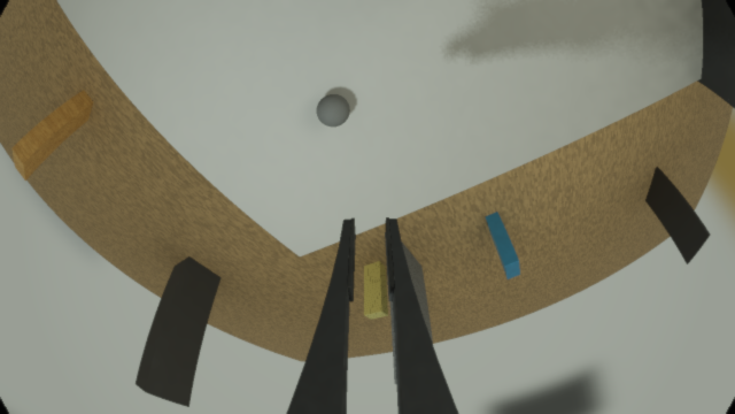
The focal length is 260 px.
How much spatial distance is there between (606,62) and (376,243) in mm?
1828

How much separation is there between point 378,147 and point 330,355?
0.303 m

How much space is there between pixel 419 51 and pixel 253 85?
0.206 m

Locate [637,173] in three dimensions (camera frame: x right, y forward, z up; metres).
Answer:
(2.505, 1.415, 0.314)

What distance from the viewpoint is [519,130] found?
0.320 m

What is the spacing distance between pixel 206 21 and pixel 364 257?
1.986 metres

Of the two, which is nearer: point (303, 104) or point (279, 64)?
point (279, 64)

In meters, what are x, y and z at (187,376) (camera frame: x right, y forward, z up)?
(-1.605, 1.543, -1.512)

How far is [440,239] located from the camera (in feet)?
6.369

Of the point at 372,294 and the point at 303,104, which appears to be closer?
the point at 303,104

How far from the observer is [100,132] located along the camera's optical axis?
112.0cm

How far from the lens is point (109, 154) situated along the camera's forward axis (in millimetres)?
1261

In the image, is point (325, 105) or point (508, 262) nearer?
point (325, 105)

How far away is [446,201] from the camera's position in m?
1.660

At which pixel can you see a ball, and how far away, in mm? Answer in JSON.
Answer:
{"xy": [333, 110], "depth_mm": 269}

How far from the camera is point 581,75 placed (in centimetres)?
24.5

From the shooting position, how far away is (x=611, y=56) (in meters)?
0.212

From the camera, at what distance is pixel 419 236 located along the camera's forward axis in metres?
1.906
